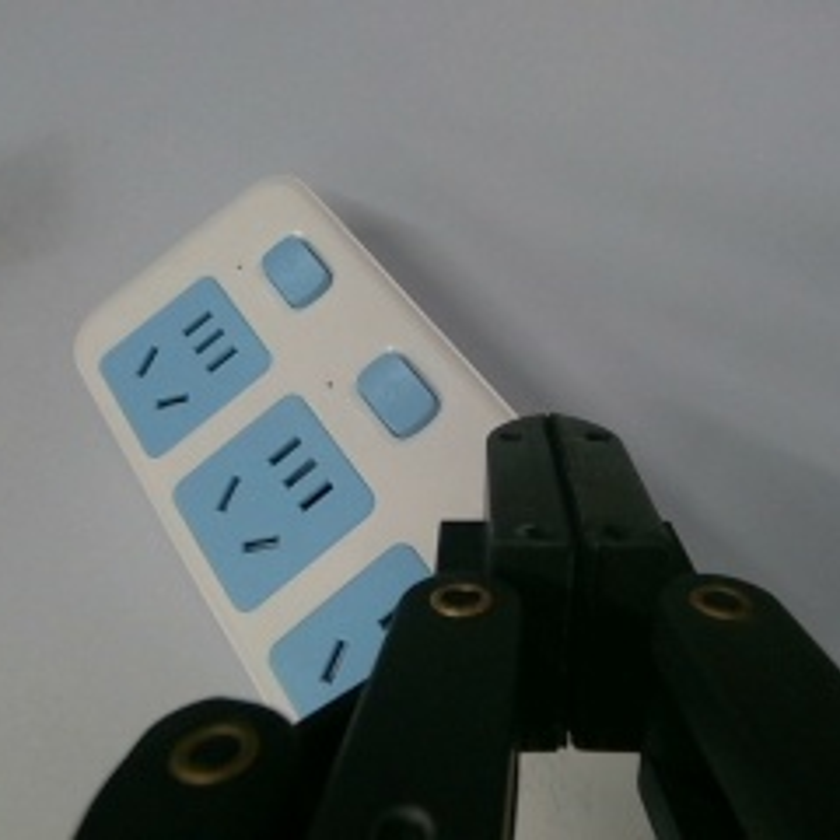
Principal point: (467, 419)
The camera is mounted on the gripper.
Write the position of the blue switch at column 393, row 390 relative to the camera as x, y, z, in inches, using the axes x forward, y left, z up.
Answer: [6.1, 0.6, 0.2]
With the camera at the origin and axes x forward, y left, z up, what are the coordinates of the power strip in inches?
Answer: [6.2, 1.4, 0.1]
